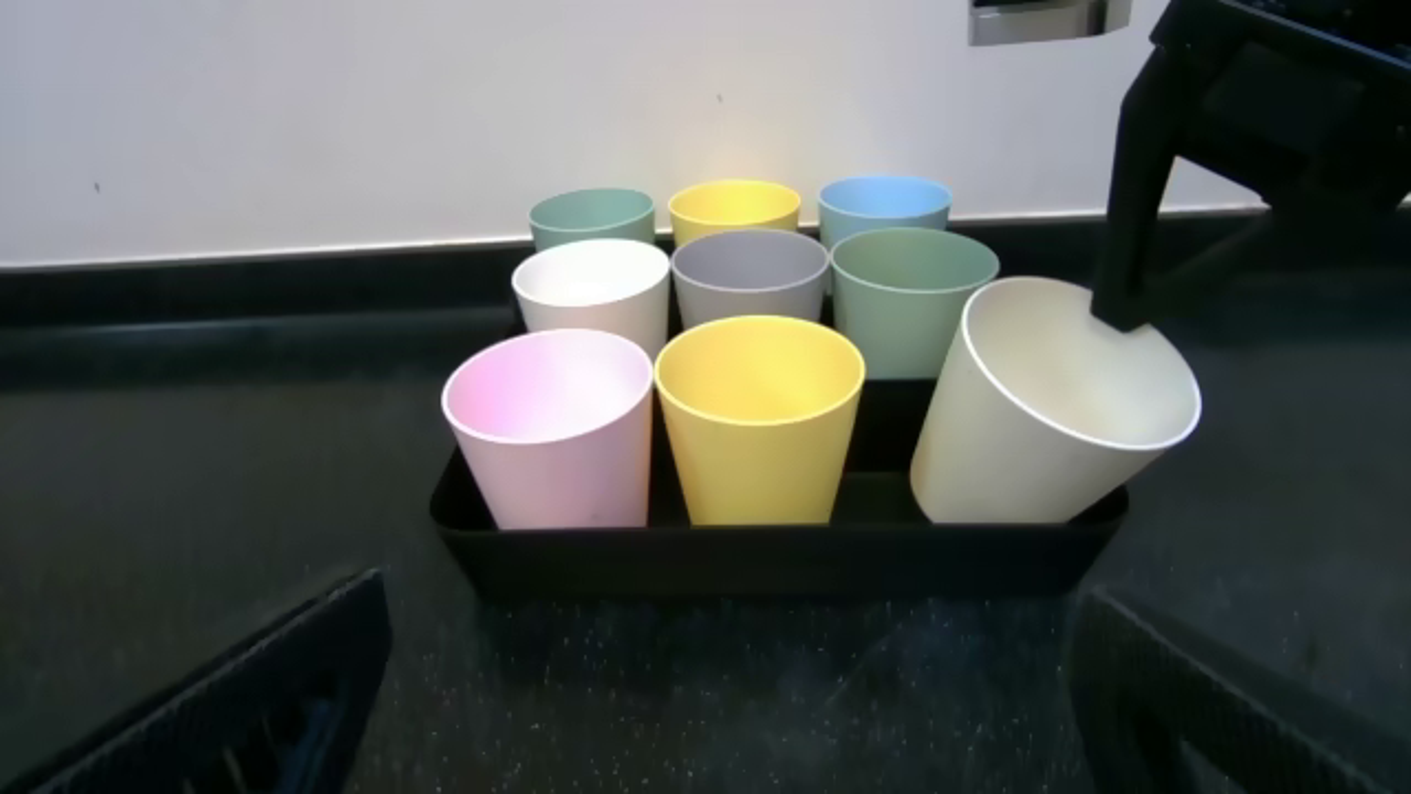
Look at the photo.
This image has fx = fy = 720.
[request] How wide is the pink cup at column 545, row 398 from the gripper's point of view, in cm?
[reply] 6.8
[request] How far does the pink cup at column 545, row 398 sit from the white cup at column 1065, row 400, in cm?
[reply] 19.7
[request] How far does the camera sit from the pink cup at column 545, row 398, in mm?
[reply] 290
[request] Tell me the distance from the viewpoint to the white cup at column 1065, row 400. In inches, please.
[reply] 10.2
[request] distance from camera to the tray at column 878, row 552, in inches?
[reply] 10.6
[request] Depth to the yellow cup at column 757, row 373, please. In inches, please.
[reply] 11.4
